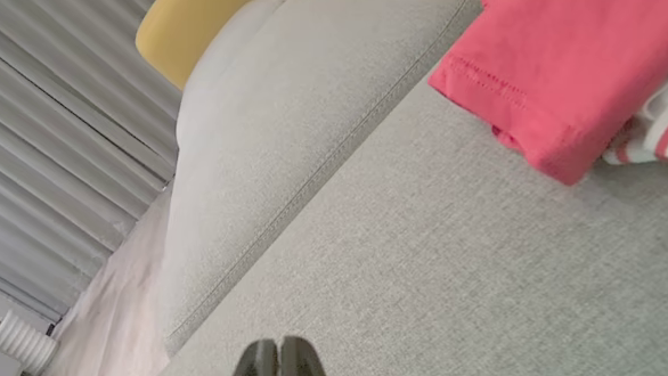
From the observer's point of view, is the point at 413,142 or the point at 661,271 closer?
the point at 661,271

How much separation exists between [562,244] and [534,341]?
3.9 cm

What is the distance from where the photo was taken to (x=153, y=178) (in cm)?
369.4

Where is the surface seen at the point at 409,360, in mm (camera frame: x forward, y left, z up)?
(213, -30, -66)

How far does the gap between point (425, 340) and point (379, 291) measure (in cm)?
4.7

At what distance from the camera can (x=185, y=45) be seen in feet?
8.966

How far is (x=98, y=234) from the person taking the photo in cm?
371.4

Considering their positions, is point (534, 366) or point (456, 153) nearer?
point (534, 366)

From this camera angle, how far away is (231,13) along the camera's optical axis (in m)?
2.700

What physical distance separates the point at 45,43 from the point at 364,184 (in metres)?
3.553

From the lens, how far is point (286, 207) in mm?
607

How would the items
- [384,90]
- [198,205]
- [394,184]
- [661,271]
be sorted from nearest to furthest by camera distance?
[661,271]
[394,184]
[384,90]
[198,205]

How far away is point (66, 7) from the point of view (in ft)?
10.967

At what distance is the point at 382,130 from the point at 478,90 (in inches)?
6.29

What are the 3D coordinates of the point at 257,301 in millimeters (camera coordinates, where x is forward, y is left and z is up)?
(364, 51, -74)

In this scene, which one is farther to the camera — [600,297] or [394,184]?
[394,184]

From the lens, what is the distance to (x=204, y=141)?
3.475ft

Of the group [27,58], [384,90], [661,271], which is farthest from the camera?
[27,58]

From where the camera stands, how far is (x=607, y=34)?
8.54 inches

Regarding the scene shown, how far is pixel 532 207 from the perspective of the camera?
0.743ft

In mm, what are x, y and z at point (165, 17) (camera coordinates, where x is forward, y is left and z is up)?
(2684, 766, 759)

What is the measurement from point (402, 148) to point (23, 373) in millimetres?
3260
